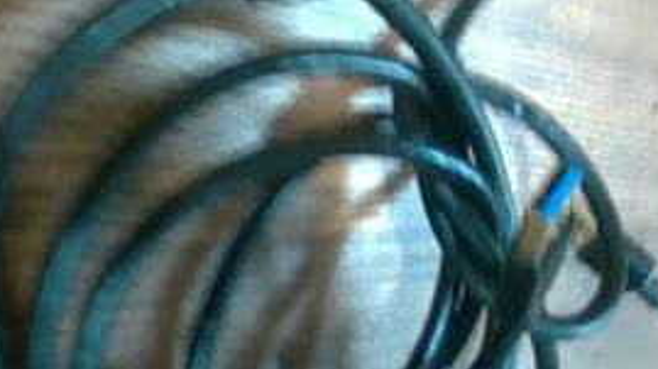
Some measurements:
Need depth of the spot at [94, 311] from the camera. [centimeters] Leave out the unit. 14.2
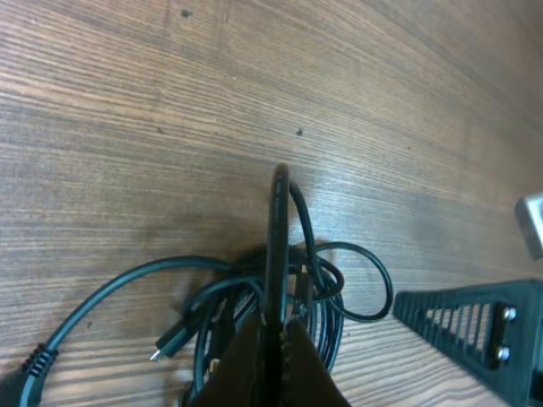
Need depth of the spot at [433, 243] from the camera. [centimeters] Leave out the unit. 40.7
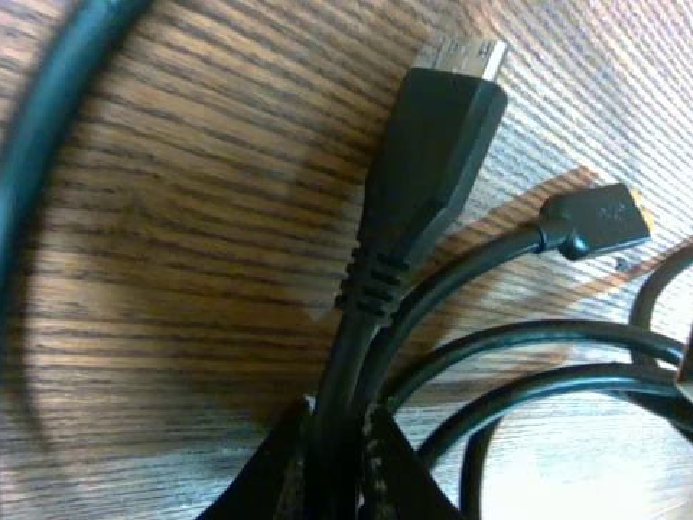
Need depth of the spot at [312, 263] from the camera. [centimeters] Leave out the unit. 8.1
